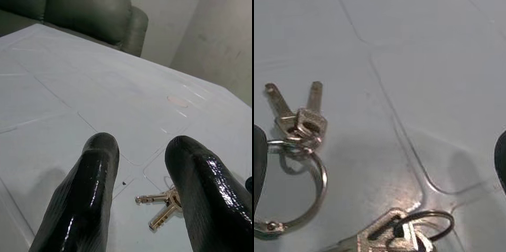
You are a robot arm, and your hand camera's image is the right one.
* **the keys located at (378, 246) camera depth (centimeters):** 12.3
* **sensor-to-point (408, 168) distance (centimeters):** 15.1
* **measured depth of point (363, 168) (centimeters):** 14.7
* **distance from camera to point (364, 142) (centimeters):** 15.6
